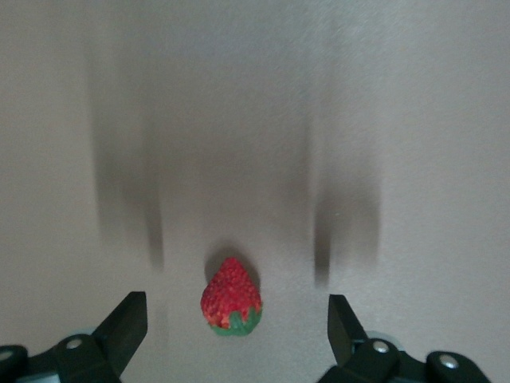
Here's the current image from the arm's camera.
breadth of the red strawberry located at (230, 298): 3 centimetres
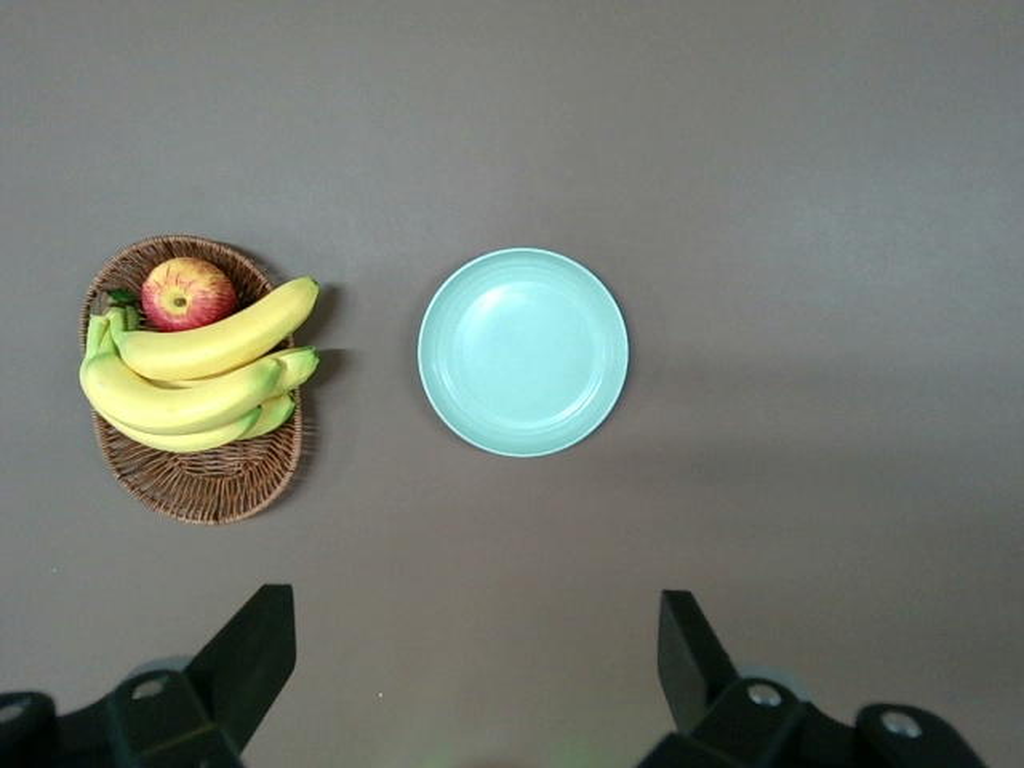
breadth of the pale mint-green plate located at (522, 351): 20 centimetres
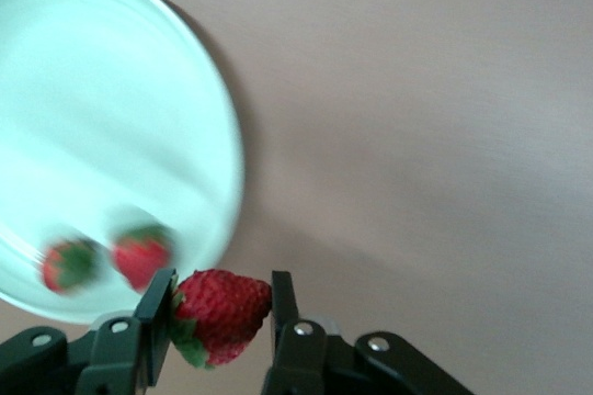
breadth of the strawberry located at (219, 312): 3 centimetres
